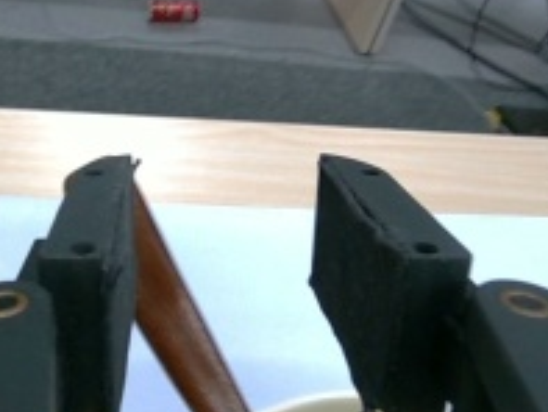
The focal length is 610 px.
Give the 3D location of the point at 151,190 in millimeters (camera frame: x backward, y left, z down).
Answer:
(-318, 66, -8)

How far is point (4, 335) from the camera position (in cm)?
6.1

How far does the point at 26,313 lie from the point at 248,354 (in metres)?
0.187

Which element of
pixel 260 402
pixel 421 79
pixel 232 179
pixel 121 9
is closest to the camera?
pixel 260 402

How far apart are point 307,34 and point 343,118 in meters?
0.407

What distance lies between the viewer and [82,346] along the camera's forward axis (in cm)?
7.4

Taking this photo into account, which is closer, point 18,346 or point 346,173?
point 18,346

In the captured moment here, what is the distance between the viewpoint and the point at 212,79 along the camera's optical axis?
60.35 inches

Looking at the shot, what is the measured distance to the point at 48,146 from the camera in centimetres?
32.0

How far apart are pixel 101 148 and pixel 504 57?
193.3cm

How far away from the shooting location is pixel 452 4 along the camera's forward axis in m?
2.235

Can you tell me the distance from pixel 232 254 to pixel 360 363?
0.622ft

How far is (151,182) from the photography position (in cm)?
32.2

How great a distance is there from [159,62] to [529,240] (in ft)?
4.328

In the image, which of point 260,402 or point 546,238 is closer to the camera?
point 260,402

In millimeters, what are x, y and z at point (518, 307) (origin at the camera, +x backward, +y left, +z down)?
(-73, -27, 11)

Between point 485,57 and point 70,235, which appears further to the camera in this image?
point 485,57

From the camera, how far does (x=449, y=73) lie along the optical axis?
1.860 m

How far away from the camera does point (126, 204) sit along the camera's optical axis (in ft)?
0.299

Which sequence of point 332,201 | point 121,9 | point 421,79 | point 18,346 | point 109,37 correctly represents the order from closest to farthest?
point 18,346
point 332,201
point 109,37
point 121,9
point 421,79

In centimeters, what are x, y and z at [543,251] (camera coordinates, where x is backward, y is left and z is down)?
(-33.6, -13.5, 2.2)

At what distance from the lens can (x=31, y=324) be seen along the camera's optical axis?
0.063 metres
